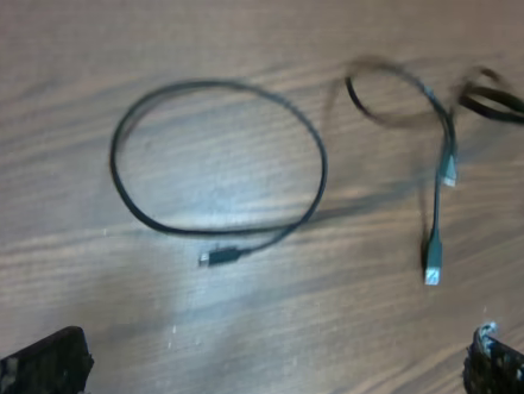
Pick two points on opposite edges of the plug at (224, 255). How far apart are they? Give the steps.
True size ≈ 3.7 cm
Edge pixels: (199, 260), (246, 252)
Size in the image = √((246 − 199)² + (260 − 252)²) = 48 px
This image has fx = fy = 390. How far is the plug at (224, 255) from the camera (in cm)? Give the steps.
Depth = focal length × true size / size in the image = 390 × 3.7 / 48 = 30.1 cm
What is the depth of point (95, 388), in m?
0.265
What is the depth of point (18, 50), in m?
0.287
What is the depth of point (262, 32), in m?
0.349
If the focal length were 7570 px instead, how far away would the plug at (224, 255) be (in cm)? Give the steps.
Depth = focal length × true size / size in the image = 7570 × 3.7 / 48 = 583.5 cm
